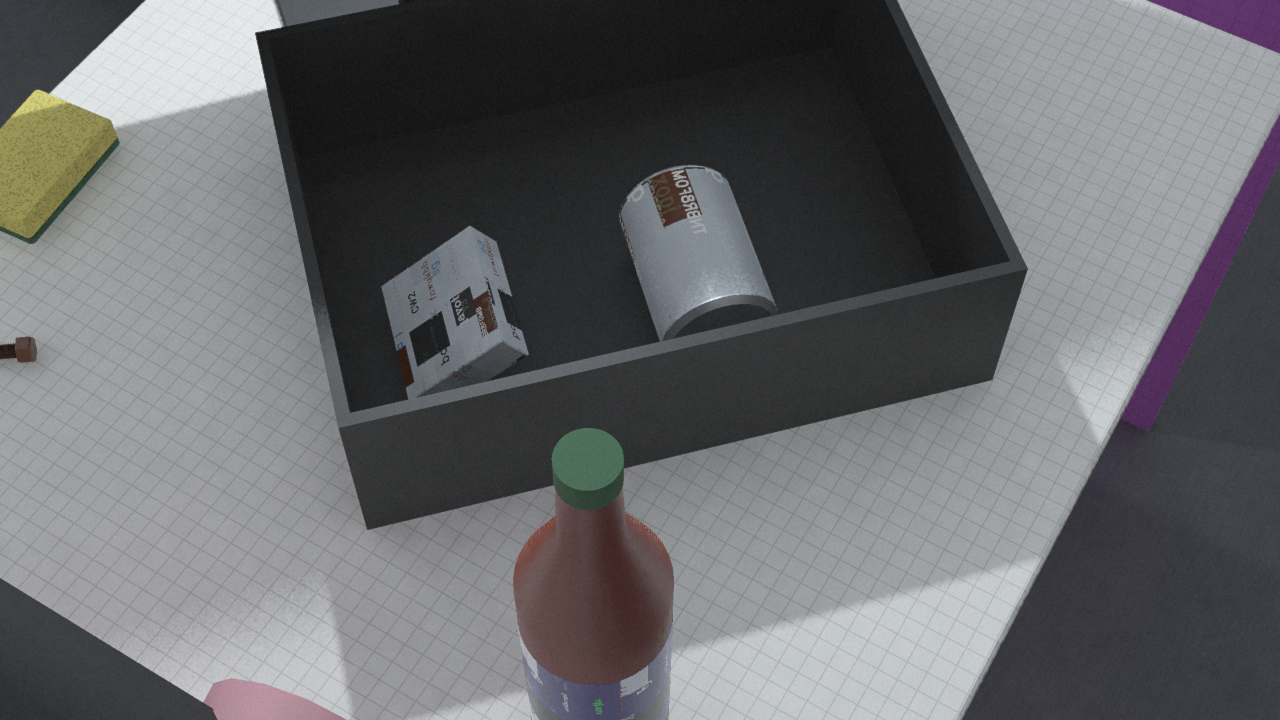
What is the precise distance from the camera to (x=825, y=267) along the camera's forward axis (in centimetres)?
115.0

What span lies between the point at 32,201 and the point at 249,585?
31.6 centimetres

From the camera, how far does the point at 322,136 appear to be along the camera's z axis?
1.19 m

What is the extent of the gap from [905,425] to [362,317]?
0.35 metres

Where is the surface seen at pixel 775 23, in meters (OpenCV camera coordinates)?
(0.094, -0.234, 1.218)

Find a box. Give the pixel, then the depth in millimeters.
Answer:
(454, 316), 1069 millimeters

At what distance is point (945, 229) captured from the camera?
110.5 cm

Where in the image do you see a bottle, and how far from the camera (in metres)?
(594, 596), 0.786 metres

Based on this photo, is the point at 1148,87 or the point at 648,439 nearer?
the point at 648,439

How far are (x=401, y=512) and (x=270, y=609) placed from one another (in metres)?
0.09

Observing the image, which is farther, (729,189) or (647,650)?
(729,189)

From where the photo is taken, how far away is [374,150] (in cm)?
120.3

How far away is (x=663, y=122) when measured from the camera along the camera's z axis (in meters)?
1.22

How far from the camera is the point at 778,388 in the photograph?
3.416ft

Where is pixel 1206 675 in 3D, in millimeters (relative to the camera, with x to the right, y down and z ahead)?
(592, 330, 1831)

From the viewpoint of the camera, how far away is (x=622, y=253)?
3.791 feet

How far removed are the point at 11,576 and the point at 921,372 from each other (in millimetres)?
557

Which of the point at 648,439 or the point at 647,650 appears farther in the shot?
the point at 648,439

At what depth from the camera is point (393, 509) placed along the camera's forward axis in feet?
3.40
